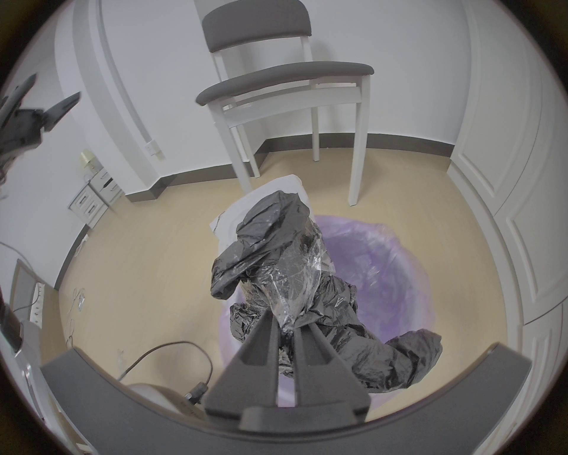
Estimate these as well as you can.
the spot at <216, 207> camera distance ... 69 centimetres
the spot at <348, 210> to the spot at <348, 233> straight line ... 36 centimetres
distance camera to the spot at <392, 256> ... 17 centimetres
